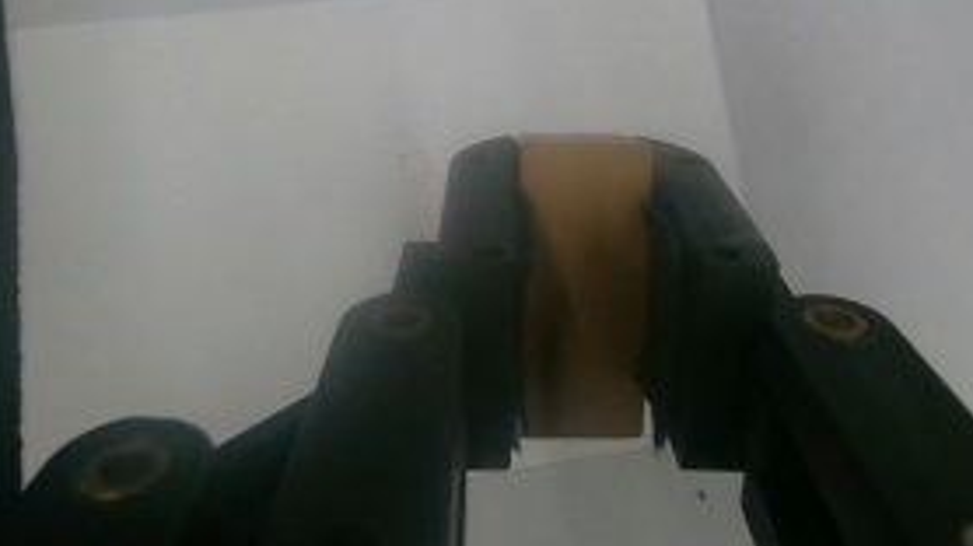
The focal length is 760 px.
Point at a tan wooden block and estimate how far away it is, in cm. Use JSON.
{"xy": [582, 288], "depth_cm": 9.6}
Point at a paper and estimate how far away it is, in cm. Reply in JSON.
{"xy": [229, 218], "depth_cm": 15.6}
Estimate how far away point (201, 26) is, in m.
0.162
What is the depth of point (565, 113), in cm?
16.7
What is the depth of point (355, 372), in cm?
6.7
